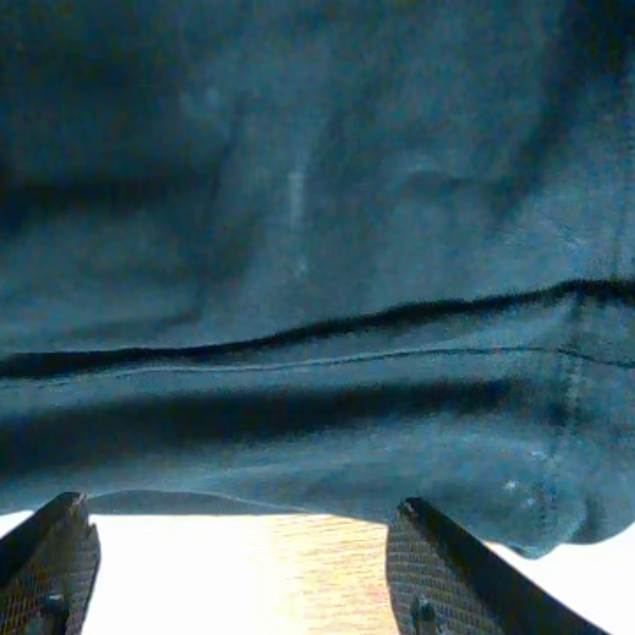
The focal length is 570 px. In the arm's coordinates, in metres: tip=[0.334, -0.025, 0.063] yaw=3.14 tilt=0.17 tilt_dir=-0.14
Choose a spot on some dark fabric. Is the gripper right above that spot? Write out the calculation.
Dark fabric: pixel (288, 254)
Going straight down, the gripper lands at: (288, 335)
Offset right in the image ≈ -0.001 m
Offset up in the image ≈ 0.024 m
Image right, in the arm's axes = (cos(yaw), sin(yaw)) = (cos(3.14), sin(3.14)) = (-1.000, 0.002)
Image up, in the arm's axes = (-sin(yaw), cos(yaw)) = (-0.002, -1.000)
Move = offset right × image right + offset up × image up = -0.001 × (-1.000, 0.002) + 0.024 × (-0.002, -1.000) = (0.001, -0.024) m
New position = tip + move = (0.334, -0.025) + (0.001, -0.024) = (0.335, -0.049) m
Length of the move = √(0.001² + (-0.024)²) = 0.024 m
Lined up (within 0.02 m)? 0.024 ≥ 0.02, so no
